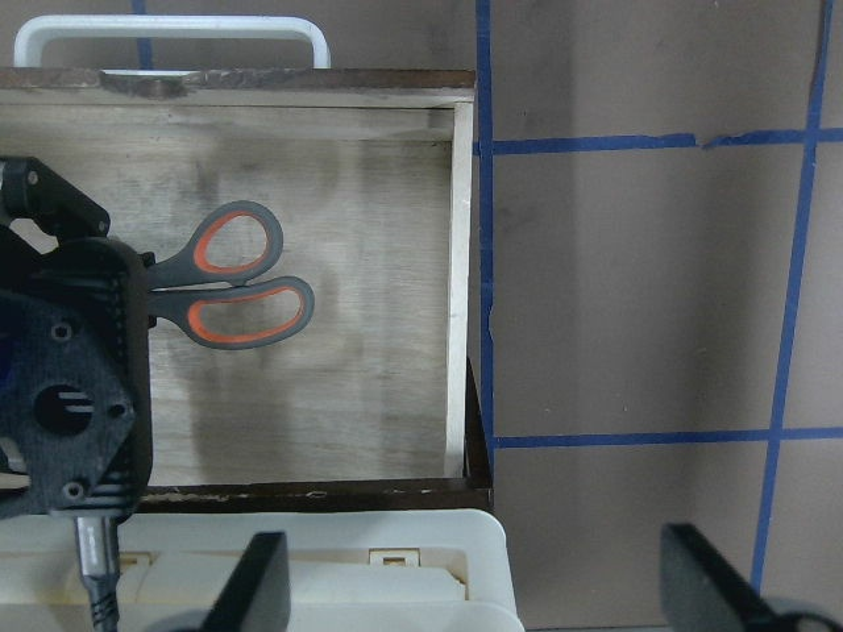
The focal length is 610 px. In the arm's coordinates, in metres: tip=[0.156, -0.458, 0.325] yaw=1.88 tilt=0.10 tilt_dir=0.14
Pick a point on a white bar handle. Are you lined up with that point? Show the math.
White bar handle: pixel (42, 29)
Going straight down, the gripper lands at: (453, 362)
Gap right in the picture ≈ -0.214 m
Gap up in the picture ≈ 0.179 m
Picture right, in the arm's axes = (cos(yaw), sin(yaw)) = (cos(1.88), sin(1.88)) = (-0.304, 0.953)
Picture up, in the arm's axes = (-sin(yaw), cos(yaw)) = (-0.953, -0.304)
Move = gap right · picture right + gap up · picture up = -0.214 · (-0.304, 0.953) + 0.179 · (-0.953, -0.304) = (-0.106, -0.258) m
New position = tip + move = (0.156, -0.458) + (-0.106, -0.258) = (0.050, -0.716) m
Distance to move = √((-0.106)² + (-0.258)²) = 0.279 m
Lined up (within 0.02 m)? 0.279 ≥ 0.02, so no
